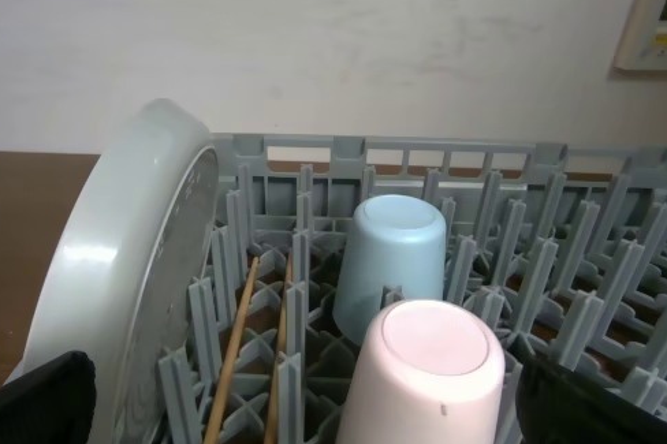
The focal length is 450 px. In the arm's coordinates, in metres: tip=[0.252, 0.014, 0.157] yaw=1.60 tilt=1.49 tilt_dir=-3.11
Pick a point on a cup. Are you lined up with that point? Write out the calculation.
Cup: pixel (397, 237)
Where the gripper would land if it went straight down: below the picture
Error right in the picture ≈ 0.054 m
Error up in the picture ≈ 0.155 m
Picture right, in the arm's axes = (cos(yaw), sin(yaw)) = (cos(1.60), sin(1.60)) = (-0.029, 1.000)
Picture up, in the arm's axes = (-sin(yaw), cos(yaw)) = (-1.000, -0.029)
Move = error right × picture right + error up × picture up = 0.054 × (-0.029, 1.000) + 0.155 × (-1.000, -0.029) = (-0.157, 0.050) m
New position = tip + move = (0.252, 0.014) + (-0.157, 0.050) = (0.095, 0.064) m
Length of the move = √((-0.157)² + 0.050²) = 0.165 m
Lined up (within 0.02 m)? 0.165 ≥ 0.02, so no
